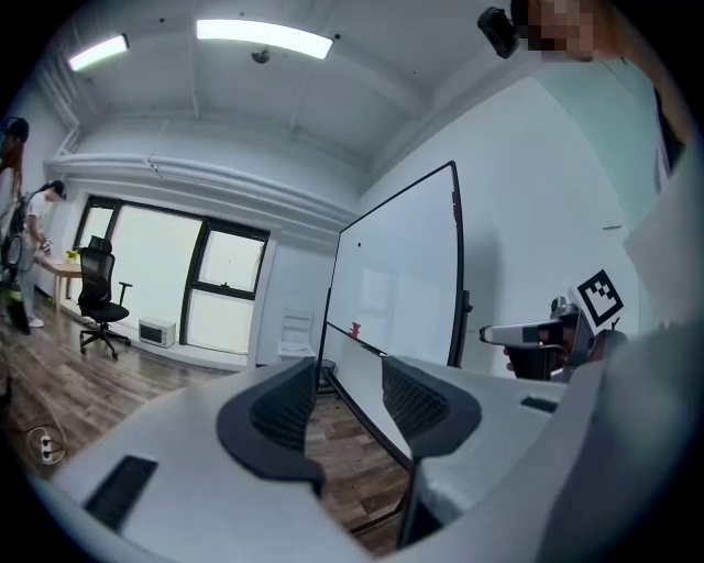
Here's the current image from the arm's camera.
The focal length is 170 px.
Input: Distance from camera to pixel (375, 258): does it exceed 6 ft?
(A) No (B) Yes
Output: (A) No
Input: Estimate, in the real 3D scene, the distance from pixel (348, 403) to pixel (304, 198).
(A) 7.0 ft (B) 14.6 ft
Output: (A) 7.0 ft
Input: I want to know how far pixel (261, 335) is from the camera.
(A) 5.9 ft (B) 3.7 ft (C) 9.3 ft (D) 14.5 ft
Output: (A) 5.9 ft
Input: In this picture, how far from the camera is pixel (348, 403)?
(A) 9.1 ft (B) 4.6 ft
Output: (B) 4.6 ft
